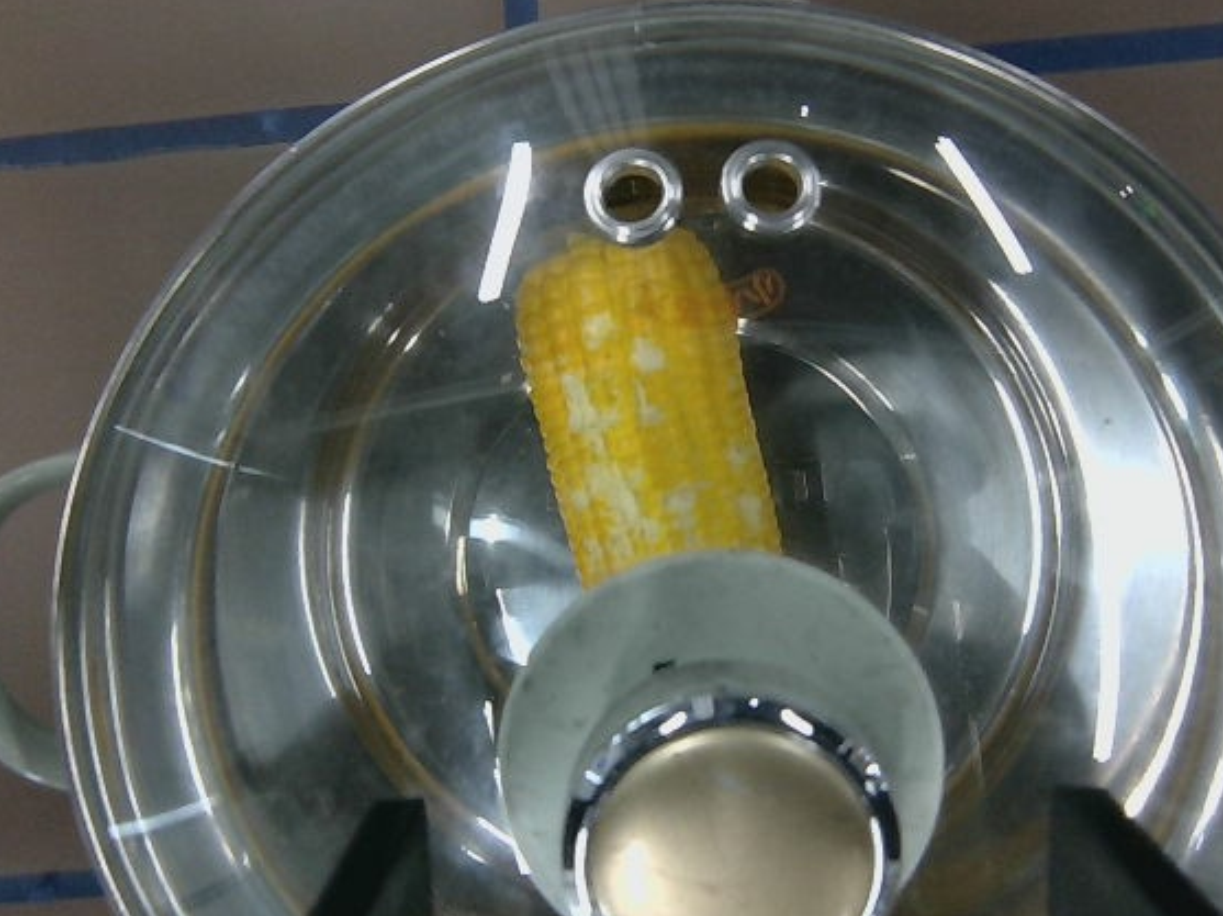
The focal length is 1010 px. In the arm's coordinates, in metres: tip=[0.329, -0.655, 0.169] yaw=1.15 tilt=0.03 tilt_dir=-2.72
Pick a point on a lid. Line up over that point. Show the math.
Lid: at (1039, 418)
Spot straight below the gripper: (734, 820)
Gap right in the image ≈ 0.080 m
Gap up in the image ≈ 0.058 m
Image right, in the arm's axes = (cos(yaw), sin(yaw)) = (cos(1.15), sin(1.15)) = (0.408, 0.913)
Image up, in the arm's axes = (-sin(yaw), cos(yaw)) = (-0.913, 0.408)
Move = gap right × image right + gap up × image up = 0.080 × (0.408, 0.913) + 0.058 × (-0.913, 0.408) = (-0.020, 0.097) m
Target = tip + move = (0.329, -0.655) + (-0.020, 0.097) = (0.309, -0.558) m
Distance to move = √((-0.020)² + 0.097²) = 0.099 m
Lined up already (within 0.02 m)? 0.099 ≥ 0.02, so no
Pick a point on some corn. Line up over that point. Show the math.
Corn: at (631, 348)
Spot straight below the gripper: (734, 820)
Gap right in the image ≈ -0.018 m
Gap up in the image ≈ 0.076 m
Image right, in the arm's axes = (cos(yaw), sin(yaw)) = (cos(1.15), sin(1.15)) = (0.408, 0.913)
Image up, in the arm's axes = (-sin(yaw), cos(yaw)) = (-0.913, 0.408)
Move = gap right × image right + gap up × image up = -0.018 × (0.408, 0.913) + 0.076 × (-0.913, 0.408) = (-0.077, 0.015) m
Target = tip + move = (0.329, -0.655) + (-0.077, 0.015) = (0.252, -0.640) m
Distance to move = √((-0.077)² + 0.015²) = 0.078 m
Lined up already (within 0.02 m)? 0.078 ≥ 0.02, so no
